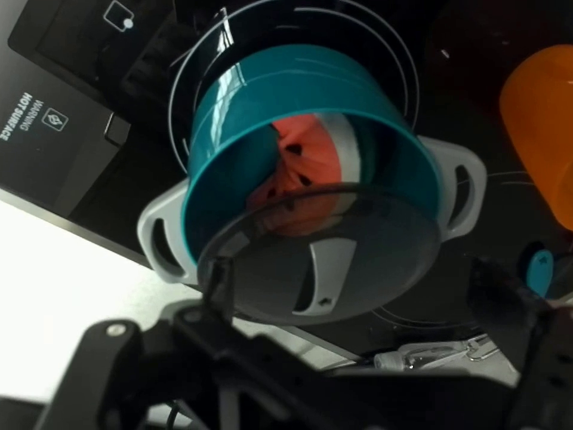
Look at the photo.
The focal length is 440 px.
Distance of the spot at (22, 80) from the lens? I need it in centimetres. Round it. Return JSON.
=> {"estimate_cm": 22}
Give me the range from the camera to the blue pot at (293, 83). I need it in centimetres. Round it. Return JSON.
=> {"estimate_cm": 18}
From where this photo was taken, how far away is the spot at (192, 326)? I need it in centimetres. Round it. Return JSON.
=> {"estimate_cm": 11}
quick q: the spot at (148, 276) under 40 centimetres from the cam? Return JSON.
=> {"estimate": true}
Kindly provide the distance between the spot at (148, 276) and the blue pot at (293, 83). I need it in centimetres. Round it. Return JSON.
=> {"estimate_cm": 22}
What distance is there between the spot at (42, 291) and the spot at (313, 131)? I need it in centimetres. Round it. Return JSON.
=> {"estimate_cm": 26}
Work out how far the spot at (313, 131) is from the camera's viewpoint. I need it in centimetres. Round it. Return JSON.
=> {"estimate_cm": 20}
